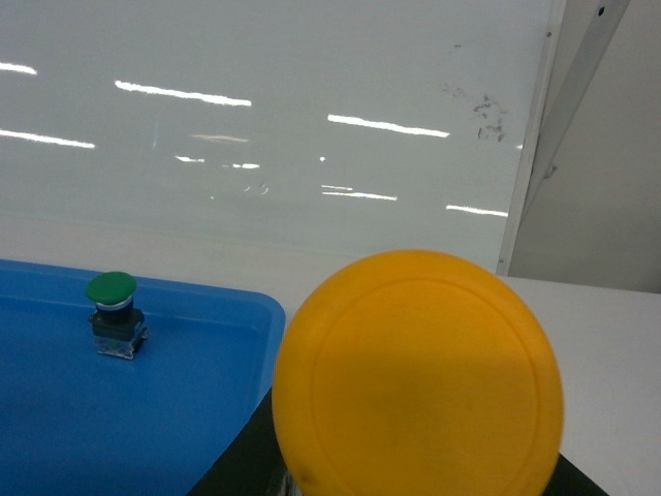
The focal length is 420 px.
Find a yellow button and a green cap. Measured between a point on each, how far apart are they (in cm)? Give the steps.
Yellow button: pixel (416, 382), depth ~ 6.4 cm
Green cap: pixel (108, 288), depth ~ 34.1 cm
Offset in the image plane ~ 20.2 cm
Depth offset = 34.1 - 6.4 = 27.7 cm
Total distance = sqrt(offset in the image plane**2 + depth offset**2) = sqrt(20.2**2 + 27.7**2) = 34.3 cm
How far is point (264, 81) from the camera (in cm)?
53.4
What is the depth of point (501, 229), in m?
0.618
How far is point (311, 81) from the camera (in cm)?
54.1
